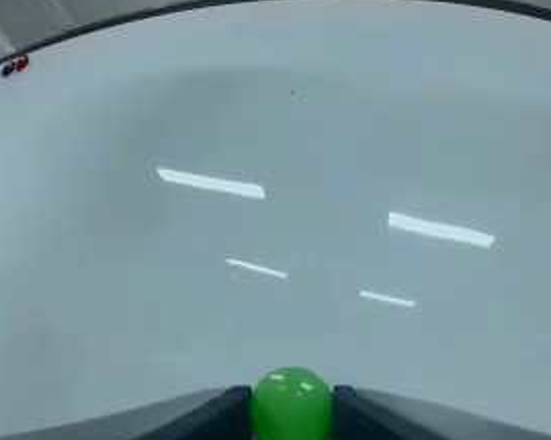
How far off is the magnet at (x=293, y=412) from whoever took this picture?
Roughly 104 mm.

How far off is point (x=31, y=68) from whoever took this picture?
Roughly 345 mm.

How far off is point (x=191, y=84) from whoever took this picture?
Roughly 209 mm.

